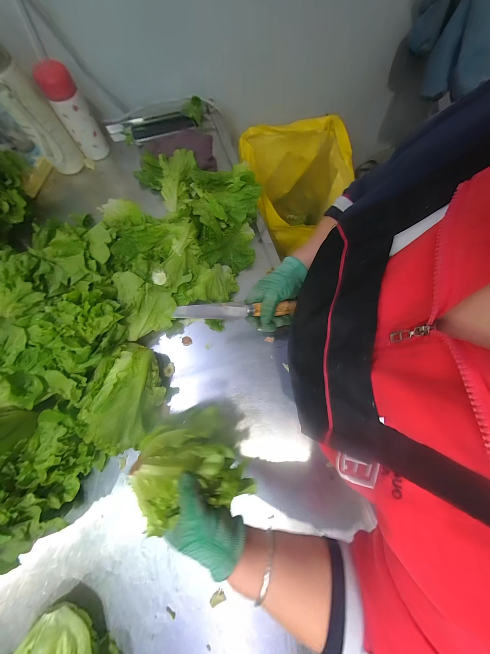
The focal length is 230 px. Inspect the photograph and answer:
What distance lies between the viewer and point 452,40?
552 millimetres

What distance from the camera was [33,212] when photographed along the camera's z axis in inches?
21.05

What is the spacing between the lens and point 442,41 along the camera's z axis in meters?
0.544

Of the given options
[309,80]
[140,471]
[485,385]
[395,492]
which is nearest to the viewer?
[485,385]

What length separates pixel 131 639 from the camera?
13.83 inches

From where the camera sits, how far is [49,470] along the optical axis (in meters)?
0.322

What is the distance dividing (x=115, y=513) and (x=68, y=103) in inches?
31.69

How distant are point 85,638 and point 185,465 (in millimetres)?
328

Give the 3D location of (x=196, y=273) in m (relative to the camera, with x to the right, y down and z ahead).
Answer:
(-0.098, -0.107, 0.457)

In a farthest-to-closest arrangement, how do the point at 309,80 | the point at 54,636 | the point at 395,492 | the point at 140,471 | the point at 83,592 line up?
the point at 309,80, the point at 83,592, the point at 54,636, the point at 140,471, the point at 395,492

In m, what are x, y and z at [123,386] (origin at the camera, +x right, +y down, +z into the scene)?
(-0.193, 0.096, 0.363)

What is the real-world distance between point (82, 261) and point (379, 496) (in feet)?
1.807

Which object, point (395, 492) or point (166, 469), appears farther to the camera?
point (166, 469)

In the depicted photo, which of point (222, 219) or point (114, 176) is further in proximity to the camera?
point (114, 176)

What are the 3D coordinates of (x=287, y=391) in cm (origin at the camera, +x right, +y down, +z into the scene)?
(8.3, 12.5, 44.1)

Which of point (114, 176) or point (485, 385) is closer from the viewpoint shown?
point (485, 385)

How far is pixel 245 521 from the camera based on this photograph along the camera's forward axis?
38.5 cm

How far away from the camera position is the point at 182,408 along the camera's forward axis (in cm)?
43.1

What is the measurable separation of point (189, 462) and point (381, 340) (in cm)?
25.0

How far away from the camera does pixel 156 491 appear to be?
0.766 feet

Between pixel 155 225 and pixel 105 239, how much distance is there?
9.8 centimetres

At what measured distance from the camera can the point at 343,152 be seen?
620mm

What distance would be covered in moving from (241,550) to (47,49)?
0.934 metres
